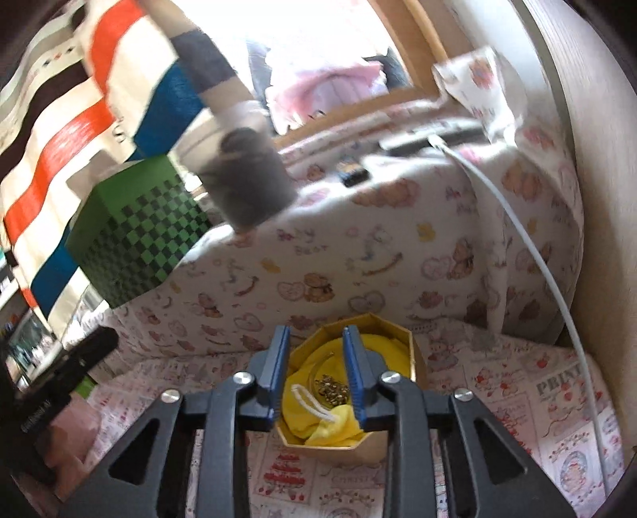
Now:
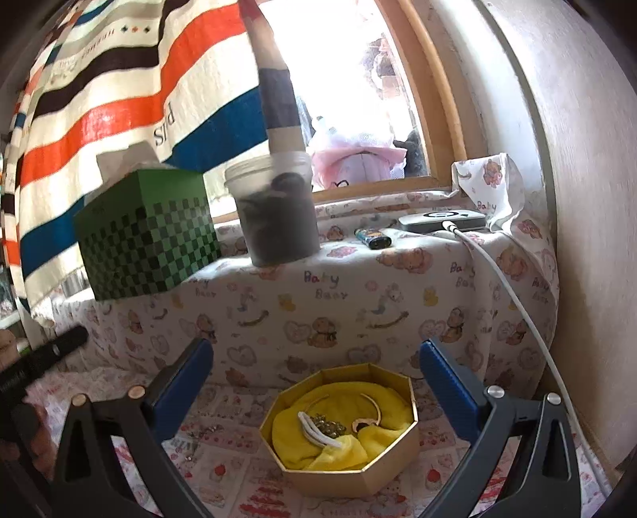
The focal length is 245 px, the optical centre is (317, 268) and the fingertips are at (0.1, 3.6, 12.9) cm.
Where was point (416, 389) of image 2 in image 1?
[429, 332]
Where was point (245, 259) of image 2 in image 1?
[227, 227]
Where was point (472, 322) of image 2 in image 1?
[482, 254]
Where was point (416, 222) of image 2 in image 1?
[398, 145]
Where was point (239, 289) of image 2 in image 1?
[223, 263]
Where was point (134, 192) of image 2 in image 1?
[100, 207]
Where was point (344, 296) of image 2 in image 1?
[325, 248]
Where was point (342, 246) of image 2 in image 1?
[319, 189]
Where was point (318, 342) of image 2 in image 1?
[316, 297]
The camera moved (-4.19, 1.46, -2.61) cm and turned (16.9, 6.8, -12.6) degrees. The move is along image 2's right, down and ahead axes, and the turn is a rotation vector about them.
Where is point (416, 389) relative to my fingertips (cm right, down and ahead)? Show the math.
Same point in image 1: (429, 332)
Lens distortion: too large to triangulate
Estimated depth: about 22.0 cm
Right of the camera: about 10.5 cm
Down from the camera: about 12.7 cm
From the fingertips = (right, down, depth) - fingertips = (10.5, 12.7, 22.0) - (0.1, 3.6, 12.9) = (10.4, 9.1, 9.1) cm
Is that point where the fingertips would close? no
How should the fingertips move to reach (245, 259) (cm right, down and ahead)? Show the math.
Same point in image 1: (227, 227)
Lens distortion: small
With the camera's turn undone = (227, 227) rotated by (-16.9, -6.8, 12.6) degrees = (198, 276)
Parallax in x = 198 - 245 = -47 px
Pixels from centre = 198 - 317 = -119 px
Depth = (focal length * move right - pixels from centre * move ahead) / parallax = (245 * (-4.19) - (-119) * (-2.61)) / (-47) = (-1026.55 - 310.59) / (-47) = -1337.14 / (-47) = 28.4 cm
Right of the camera: about -8.6 cm
Down from the camera: about -1.1 cm
From the fingertips = (right, down, depth) - fingertips = (-8.6, -1.1, 28.4) - (0.1, 3.6, 12.9) = (-8.7, -4.7, 15.5) cm
Is that point where the fingertips would close? no
